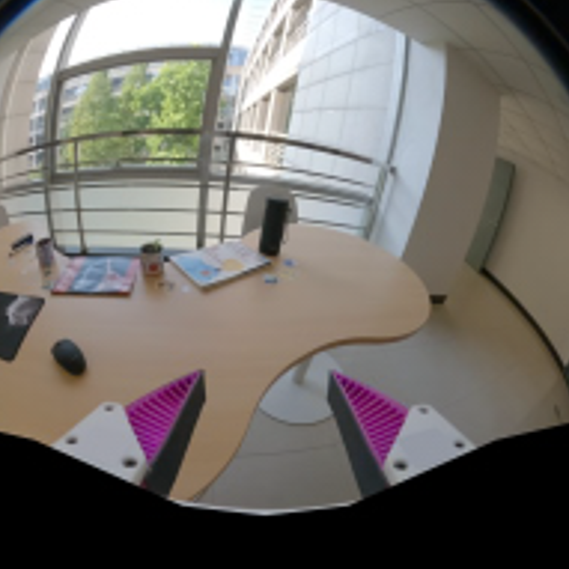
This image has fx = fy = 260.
[request] What depth would a depth sensor at the camera report for the table located at (290, 299) (m)?
[reply] 0.75 m
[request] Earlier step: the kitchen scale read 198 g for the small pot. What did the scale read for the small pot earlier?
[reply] The scale read 198 g for the small pot.
[request] What distance is the mouse located at (70, 355) from the camera at (m)?
[reply] 0.37 m
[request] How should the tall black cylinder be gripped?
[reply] Gently around its sides, keeping it upright
[request] how far away is the spot at pixel (81, 168) from the camera in this shot
In m, please.
[reply] 1.47 m
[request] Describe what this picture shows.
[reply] A gripper with two magenta-ribbed fingers faces a curved wooden table holding a mouse, magazines, a small pot and a black cylinder, with a railing and large windows behind.
[request] What's the as-the-crow-flies distance from the mouse located at (70, 355) to the table located at (290, 299) (m)?
[reply] 0.59 m
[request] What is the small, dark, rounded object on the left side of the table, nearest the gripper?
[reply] A computer mouse
